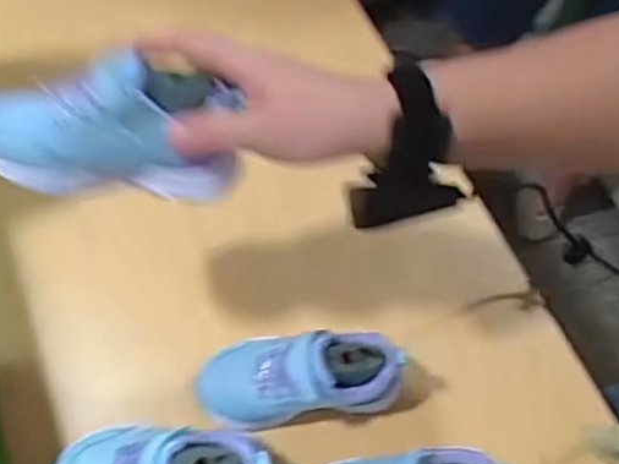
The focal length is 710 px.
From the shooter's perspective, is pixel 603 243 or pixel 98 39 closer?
pixel 98 39

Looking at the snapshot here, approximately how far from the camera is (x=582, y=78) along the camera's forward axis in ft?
1.40

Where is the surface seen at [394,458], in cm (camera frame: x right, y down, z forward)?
(6.4, 17.4, 56.8)

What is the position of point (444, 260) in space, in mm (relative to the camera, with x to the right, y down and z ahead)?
(121, 25, 661)

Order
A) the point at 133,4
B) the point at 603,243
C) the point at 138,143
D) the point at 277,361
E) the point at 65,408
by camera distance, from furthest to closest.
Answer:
the point at 603,243, the point at 133,4, the point at 65,408, the point at 277,361, the point at 138,143

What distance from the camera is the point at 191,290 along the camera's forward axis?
638 millimetres

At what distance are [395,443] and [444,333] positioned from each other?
0.333ft

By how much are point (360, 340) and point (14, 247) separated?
0.32 metres

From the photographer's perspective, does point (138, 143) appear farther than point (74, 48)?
No

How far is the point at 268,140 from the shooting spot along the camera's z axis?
1.398 ft

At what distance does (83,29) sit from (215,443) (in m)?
0.49

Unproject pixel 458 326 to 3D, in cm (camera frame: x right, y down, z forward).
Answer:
(12.8, 8.1, 63.6)

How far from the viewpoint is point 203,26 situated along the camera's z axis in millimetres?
804

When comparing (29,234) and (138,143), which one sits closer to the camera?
(138,143)

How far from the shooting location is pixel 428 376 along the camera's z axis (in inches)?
24.26

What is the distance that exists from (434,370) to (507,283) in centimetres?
10.9

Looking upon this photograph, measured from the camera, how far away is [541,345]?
63.4 cm

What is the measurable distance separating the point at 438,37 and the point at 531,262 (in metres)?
0.68

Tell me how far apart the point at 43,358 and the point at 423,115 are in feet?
1.33

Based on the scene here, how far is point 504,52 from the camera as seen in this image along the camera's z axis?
1.427 ft

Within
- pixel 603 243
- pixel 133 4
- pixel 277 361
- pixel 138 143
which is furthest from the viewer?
pixel 603 243

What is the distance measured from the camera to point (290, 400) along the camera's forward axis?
1.815 feet

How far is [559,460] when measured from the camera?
0.60 meters
